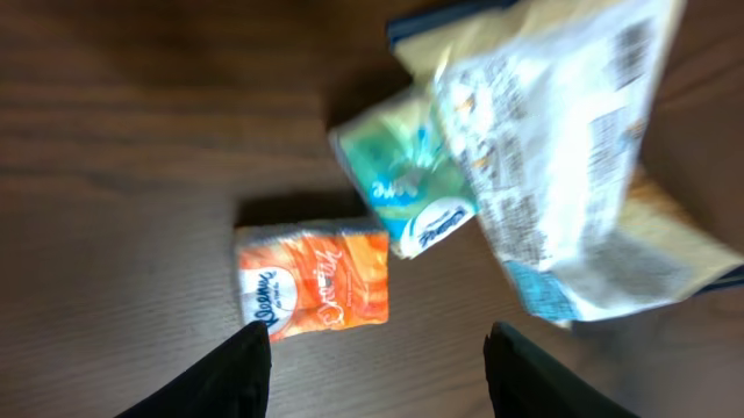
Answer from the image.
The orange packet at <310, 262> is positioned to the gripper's left.
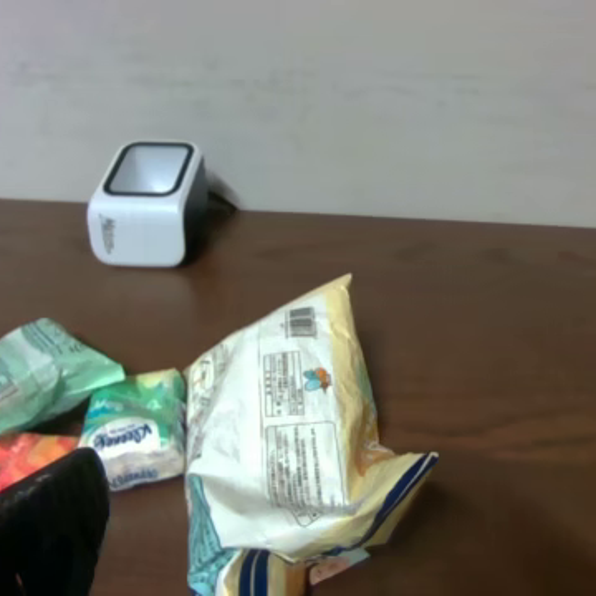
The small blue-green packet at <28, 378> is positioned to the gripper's left.
